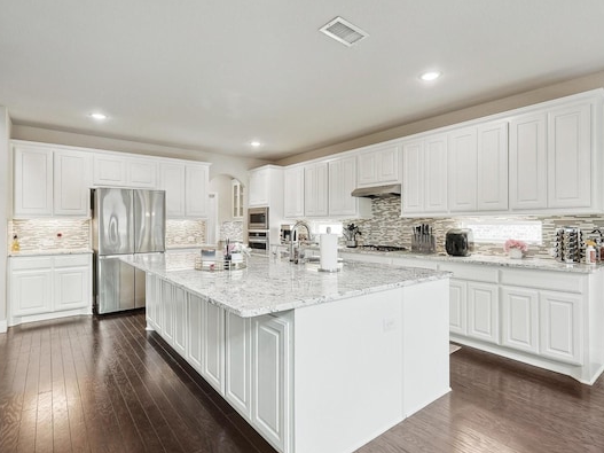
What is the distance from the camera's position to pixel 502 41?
2.68 meters

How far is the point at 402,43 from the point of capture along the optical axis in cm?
270

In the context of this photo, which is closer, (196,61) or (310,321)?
(310,321)

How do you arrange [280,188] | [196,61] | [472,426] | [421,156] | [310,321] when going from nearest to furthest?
[310,321] → [472,426] → [196,61] → [421,156] → [280,188]

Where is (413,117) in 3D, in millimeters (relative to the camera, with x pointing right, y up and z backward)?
(1461, 1435, -4591)

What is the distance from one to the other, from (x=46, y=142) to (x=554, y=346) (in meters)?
6.61

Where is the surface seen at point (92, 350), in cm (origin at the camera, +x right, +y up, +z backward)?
(-215, -126, -354)

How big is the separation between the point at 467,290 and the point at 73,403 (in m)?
3.58

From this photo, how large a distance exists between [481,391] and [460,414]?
453mm

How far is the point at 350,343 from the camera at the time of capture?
6.75 ft

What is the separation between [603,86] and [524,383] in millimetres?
2769

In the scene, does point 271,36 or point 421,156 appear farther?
point 421,156

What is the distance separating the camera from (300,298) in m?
1.79

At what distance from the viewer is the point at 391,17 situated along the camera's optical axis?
2.38 m

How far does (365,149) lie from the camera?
16.7ft

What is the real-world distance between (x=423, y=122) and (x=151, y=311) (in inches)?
165

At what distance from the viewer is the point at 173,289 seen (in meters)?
3.31

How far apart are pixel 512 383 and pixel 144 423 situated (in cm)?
282

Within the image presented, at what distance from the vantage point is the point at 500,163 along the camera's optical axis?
11.9 feet

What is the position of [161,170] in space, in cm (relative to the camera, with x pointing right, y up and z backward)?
(-232, 93, -568)

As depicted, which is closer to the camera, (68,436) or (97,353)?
(68,436)

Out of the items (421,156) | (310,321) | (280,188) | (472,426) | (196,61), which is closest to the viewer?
(310,321)

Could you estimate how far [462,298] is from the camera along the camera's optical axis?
3.65m
